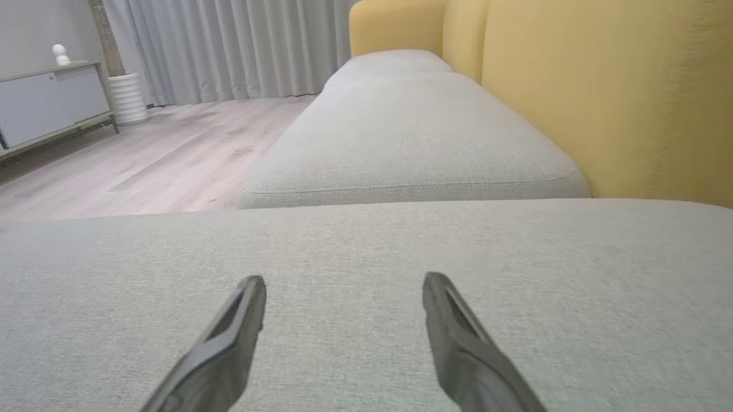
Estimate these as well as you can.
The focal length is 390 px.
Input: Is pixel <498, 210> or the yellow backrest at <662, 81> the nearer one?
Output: Pixel <498, 210>
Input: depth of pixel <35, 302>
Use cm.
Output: 28 centimetres
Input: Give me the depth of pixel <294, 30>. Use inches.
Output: 140 inches
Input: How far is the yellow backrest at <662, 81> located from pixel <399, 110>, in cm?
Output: 49 centimetres
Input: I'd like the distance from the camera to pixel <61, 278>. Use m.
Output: 0.31 metres
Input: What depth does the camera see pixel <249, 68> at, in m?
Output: 3.70 metres
